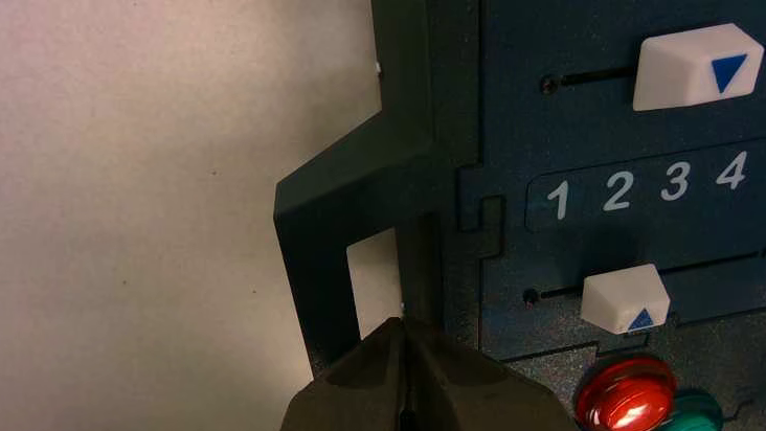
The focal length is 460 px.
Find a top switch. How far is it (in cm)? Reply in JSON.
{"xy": [698, 63], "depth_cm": 8.5}
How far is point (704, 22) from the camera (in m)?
0.09
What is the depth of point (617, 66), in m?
0.10
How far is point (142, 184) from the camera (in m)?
0.17
